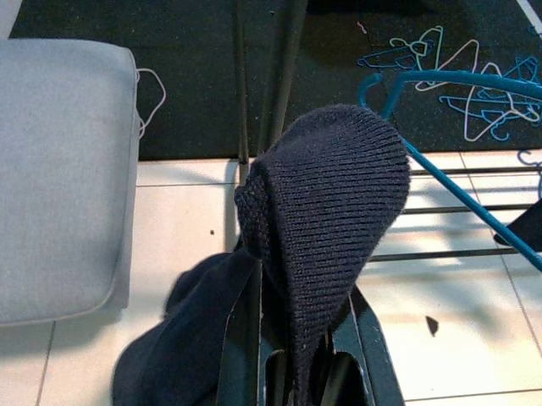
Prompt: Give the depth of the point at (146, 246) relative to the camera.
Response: Maybe 85.3 centimeters.

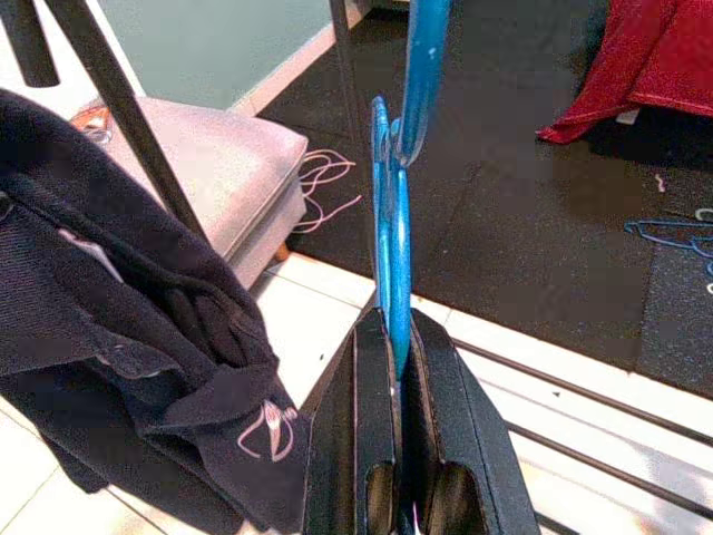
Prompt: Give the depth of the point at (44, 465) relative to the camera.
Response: Maybe 87.5 centimeters.

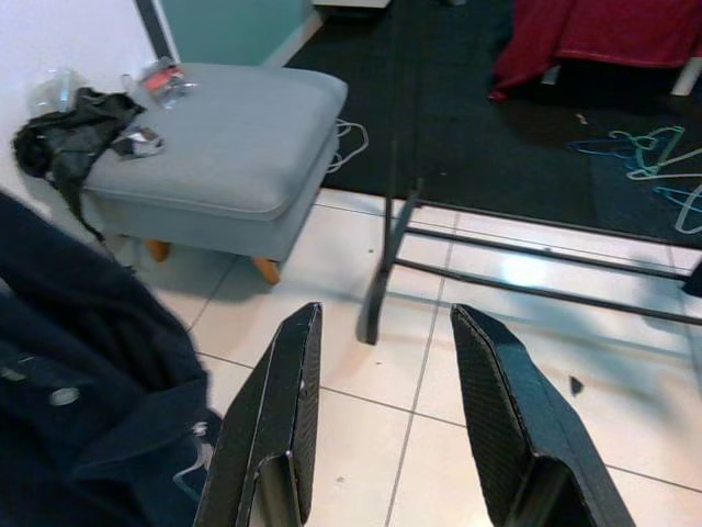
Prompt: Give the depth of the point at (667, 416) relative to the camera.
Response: Maybe 88.9 centimeters.

